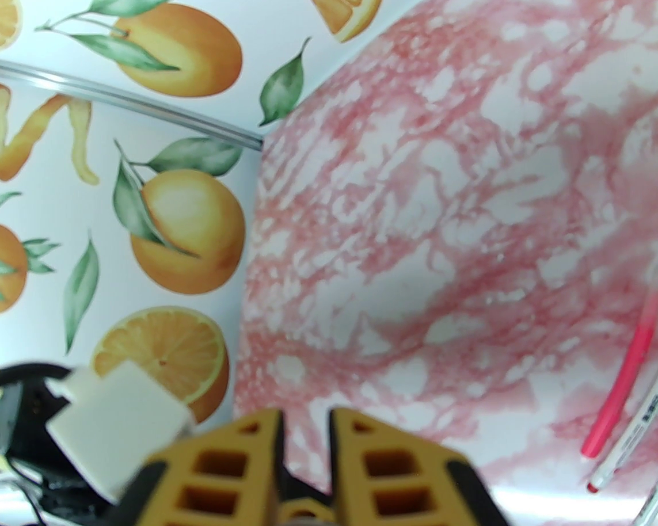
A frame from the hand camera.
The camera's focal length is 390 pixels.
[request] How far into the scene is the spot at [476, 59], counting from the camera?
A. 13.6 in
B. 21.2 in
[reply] A.
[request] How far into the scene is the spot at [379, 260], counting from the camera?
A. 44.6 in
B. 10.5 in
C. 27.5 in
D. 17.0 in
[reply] D.
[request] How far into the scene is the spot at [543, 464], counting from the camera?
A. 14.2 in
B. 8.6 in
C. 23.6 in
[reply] B.
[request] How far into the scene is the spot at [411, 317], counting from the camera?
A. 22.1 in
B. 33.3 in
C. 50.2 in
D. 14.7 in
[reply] D.
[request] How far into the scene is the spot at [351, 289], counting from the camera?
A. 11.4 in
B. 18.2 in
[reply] B.
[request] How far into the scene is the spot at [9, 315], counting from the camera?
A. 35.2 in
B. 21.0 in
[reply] B.
